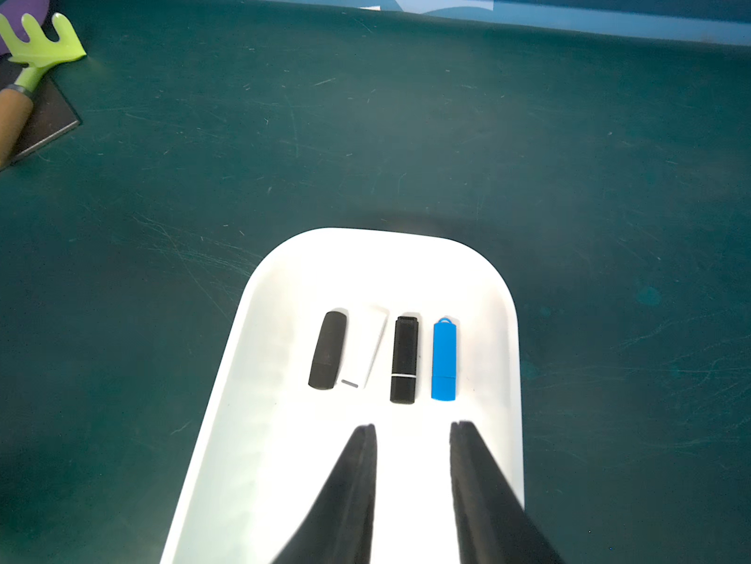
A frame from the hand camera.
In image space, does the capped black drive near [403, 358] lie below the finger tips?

no

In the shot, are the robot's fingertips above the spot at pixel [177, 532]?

yes

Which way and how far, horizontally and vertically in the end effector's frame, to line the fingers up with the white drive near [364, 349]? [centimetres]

3.3 centimetres left and 7.1 centimetres down

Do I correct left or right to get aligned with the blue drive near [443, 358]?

right

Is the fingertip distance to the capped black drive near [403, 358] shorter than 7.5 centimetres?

no

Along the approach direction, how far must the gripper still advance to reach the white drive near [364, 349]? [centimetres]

about 12.9 centimetres

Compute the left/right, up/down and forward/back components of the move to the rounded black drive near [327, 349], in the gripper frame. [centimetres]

6.0 centimetres left, 6.7 centimetres down and 12.4 centimetres forward

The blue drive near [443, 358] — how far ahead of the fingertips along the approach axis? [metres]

about 0.123 metres

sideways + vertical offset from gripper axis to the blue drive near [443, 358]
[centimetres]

2.7 centimetres right and 7.4 centimetres down

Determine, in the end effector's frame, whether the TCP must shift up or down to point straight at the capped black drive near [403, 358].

down

